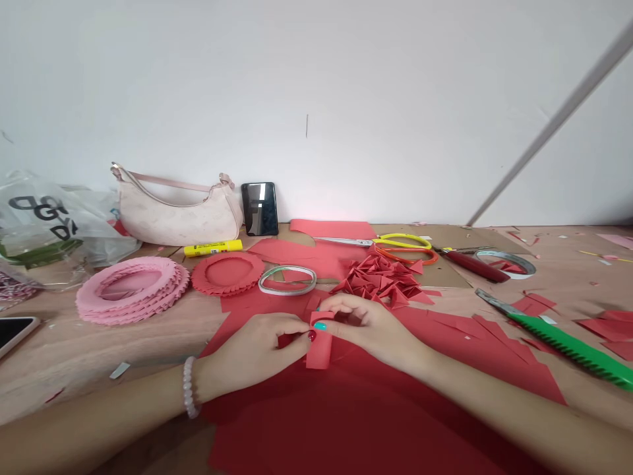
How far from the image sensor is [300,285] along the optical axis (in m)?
0.347

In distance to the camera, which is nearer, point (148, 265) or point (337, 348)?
point (337, 348)

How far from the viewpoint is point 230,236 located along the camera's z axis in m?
0.412

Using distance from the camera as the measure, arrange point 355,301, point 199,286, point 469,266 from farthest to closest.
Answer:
point 469,266
point 199,286
point 355,301

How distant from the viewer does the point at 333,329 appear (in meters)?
0.234

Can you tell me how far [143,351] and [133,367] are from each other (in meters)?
0.021

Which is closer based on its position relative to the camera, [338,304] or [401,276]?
[338,304]

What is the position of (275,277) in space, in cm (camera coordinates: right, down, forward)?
(-7.3, 9.4, 35.9)

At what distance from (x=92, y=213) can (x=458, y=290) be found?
25.57 inches

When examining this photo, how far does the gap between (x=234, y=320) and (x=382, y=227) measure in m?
0.425

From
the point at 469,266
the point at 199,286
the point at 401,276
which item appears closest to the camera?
the point at 199,286

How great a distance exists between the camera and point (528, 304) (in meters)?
0.368

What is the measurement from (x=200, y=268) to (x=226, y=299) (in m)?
0.094

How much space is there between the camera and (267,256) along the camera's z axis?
41.0 centimetres

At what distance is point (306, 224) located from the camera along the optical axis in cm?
53.1

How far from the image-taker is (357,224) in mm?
557

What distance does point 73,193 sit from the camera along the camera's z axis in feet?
0.946

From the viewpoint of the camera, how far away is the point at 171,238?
1.283ft

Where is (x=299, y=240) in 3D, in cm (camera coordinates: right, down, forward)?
(-4.1, 1.0, 46.3)

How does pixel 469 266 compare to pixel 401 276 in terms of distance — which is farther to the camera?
pixel 469 266

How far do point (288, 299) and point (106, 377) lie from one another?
0.774ft

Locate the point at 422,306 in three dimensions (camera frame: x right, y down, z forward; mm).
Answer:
(151, 134, 338)

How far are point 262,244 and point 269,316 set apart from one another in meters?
0.254
